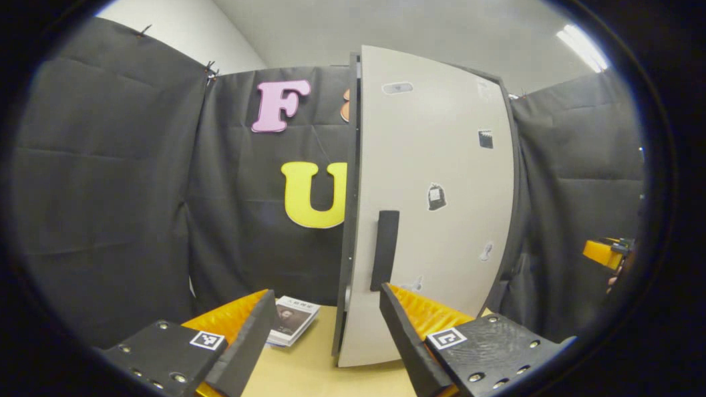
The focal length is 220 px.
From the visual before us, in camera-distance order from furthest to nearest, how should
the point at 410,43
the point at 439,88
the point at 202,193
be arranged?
the point at 410,43
the point at 202,193
the point at 439,88

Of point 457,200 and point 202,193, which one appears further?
point 202,193

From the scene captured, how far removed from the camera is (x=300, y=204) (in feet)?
2.985

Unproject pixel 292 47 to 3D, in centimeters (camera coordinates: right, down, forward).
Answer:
(-61.9, -194.1, 176.6)

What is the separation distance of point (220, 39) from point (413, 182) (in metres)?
2.177

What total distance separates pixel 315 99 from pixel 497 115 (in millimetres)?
837

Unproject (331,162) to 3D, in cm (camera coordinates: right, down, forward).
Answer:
(-9.3, -17.9, 92.5)

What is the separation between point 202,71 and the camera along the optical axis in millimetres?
797

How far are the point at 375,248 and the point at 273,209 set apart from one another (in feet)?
2.099

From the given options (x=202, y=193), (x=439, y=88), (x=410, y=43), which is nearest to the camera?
(x=439, y=88)

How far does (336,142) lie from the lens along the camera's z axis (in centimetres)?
93.1

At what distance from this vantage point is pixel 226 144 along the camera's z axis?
884 millimetres

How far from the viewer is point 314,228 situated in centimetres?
90.9

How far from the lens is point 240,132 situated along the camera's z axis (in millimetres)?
892

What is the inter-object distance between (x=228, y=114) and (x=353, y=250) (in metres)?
0.990

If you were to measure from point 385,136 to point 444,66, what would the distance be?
0.274 metres

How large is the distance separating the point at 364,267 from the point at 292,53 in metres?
2.643

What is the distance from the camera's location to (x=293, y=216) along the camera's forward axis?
909 mm

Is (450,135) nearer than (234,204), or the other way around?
(450,135)

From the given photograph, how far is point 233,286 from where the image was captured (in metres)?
0.906

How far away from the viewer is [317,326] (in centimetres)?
74.5

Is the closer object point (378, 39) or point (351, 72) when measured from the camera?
point (351, 72)

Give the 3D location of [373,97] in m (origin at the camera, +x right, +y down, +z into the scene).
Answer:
(0.047, -0.235, 0.394)
